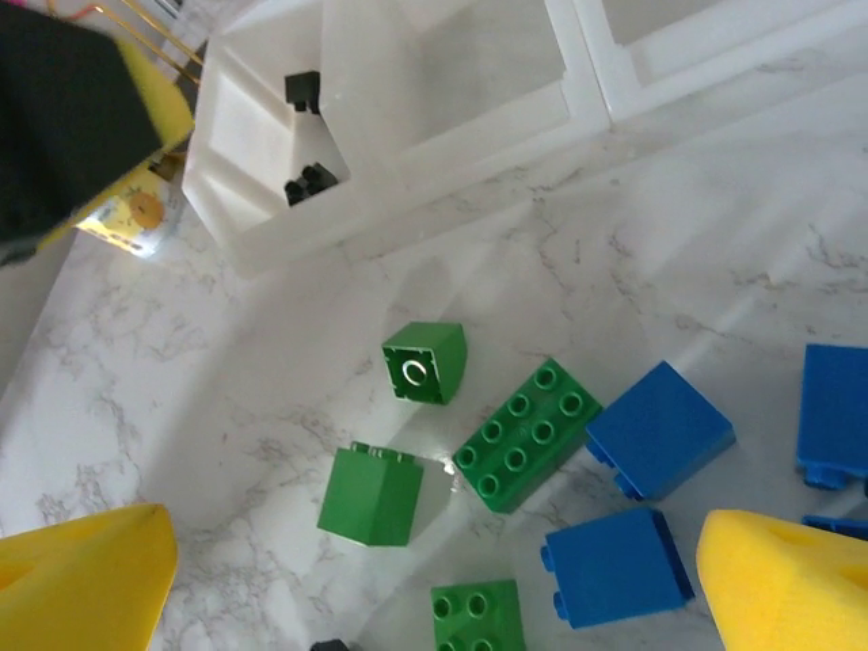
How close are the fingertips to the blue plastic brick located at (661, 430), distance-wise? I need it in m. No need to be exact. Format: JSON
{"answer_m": 0.12}
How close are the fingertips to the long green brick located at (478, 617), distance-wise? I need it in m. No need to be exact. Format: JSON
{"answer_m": 0.13}
